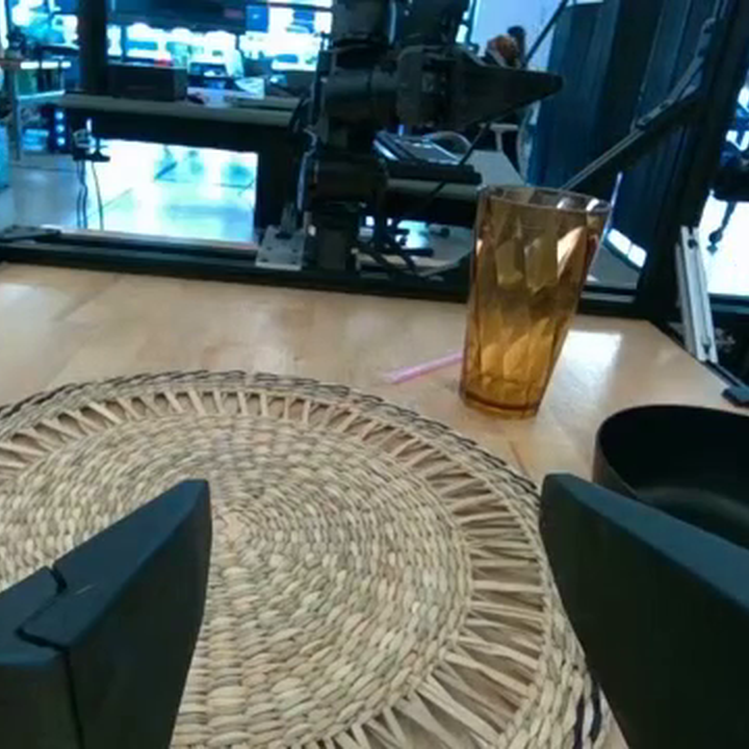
to reach the placemat at (390, 641) do the jaws go right? Return a boolean. true
How far forward of the tool tip is the placemat at (390, 641), along the tool axis? 14 cm
